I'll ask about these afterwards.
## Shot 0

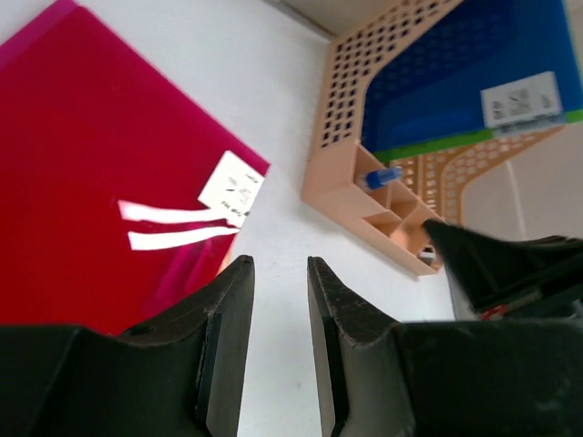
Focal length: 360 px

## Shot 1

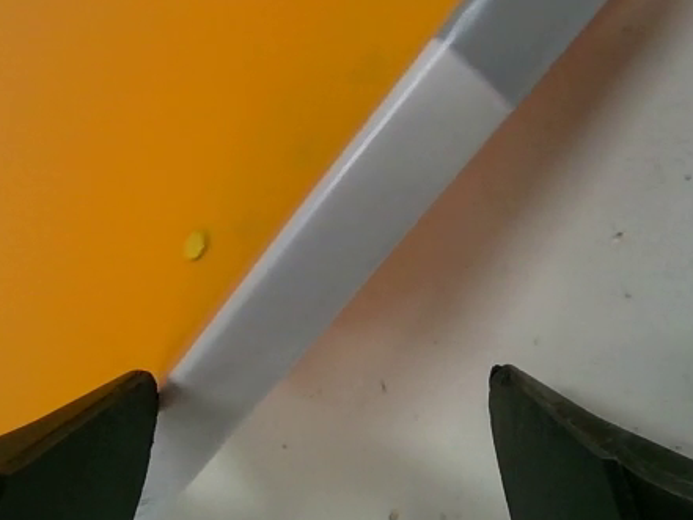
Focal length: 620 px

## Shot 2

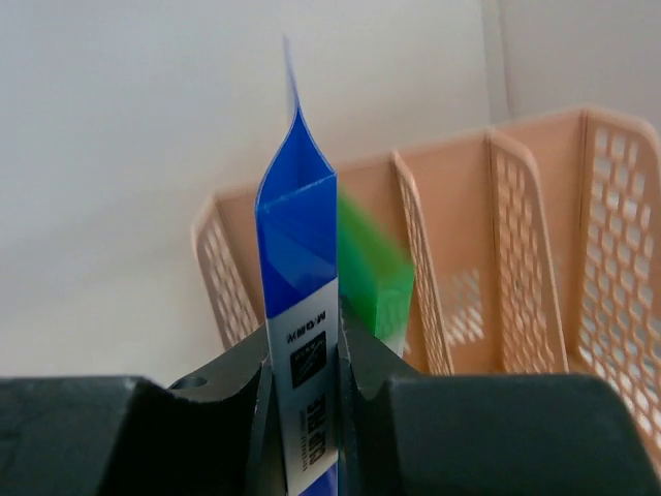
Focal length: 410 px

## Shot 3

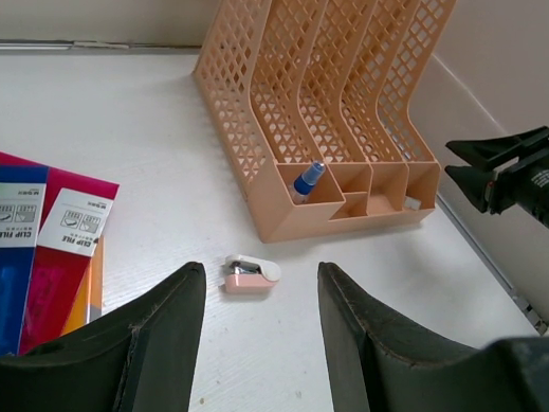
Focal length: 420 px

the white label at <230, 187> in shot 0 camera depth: 37.6 centimeters
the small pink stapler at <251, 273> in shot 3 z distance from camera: 47.6 centimeters
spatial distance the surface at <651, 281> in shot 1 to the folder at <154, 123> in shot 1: 14.4 centimeters
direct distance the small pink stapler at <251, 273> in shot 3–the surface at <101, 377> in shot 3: 41.9 centimeters
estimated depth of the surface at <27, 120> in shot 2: 33.5 centimeters
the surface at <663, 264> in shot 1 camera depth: 15.2 centimeters
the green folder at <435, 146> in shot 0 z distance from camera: 46.0 centimeters
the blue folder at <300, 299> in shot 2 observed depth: 8.5 centimeters
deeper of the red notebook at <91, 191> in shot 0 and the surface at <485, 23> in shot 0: the surface at <485, 23> in shot 0
